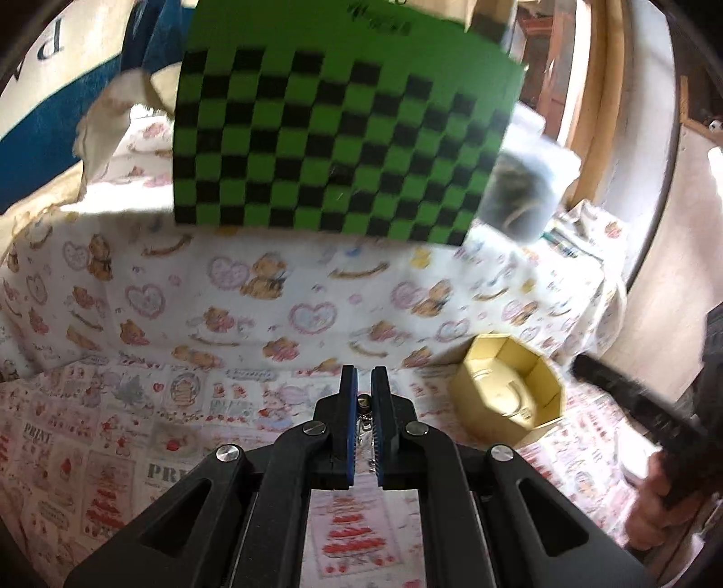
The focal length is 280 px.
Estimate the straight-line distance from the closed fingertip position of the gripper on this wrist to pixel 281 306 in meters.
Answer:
0.09

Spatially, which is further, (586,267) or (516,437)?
(586,267)

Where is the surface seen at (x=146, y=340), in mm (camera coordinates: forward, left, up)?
(180, 178, -32)

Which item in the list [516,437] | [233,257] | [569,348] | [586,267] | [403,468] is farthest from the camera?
[569,348]

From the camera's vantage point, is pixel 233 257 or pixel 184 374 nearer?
pixel 233 257

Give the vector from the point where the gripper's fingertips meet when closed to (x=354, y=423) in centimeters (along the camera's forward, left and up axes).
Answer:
(-4.5, 0.1, -0.5)

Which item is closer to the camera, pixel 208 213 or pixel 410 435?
pixel 410 435

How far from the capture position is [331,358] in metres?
0.24

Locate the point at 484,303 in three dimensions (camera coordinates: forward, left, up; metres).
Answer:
(0.244, -0.118, -0.001)

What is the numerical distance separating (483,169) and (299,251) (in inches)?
4.86

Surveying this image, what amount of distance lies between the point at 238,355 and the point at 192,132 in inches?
6.79

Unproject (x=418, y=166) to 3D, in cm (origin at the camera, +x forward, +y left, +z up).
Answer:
(13.0, -3.1, 7.1)

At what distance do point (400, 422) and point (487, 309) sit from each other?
0.661 ft

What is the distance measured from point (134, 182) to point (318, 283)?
188 millimetres

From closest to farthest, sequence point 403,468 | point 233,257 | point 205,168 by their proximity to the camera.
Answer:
point 403,468 → point 205,168 → point 233,257

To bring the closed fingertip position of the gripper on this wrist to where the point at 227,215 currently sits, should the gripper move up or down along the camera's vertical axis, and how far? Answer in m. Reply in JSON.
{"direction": "up", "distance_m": 0.079}

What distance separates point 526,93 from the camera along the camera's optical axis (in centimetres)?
68.7

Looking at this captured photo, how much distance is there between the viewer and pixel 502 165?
0.679 ft

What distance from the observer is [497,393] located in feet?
0.85

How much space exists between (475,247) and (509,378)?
0.578ft

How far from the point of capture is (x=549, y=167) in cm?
17.8

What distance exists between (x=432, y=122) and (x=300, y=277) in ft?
0.41

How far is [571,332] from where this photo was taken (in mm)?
331

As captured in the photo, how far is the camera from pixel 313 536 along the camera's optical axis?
5.00 inches

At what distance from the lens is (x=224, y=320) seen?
0.19 m

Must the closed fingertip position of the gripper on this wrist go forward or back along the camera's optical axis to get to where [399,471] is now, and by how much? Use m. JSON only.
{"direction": "back", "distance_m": 0.064}

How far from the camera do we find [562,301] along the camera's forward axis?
0.26 m
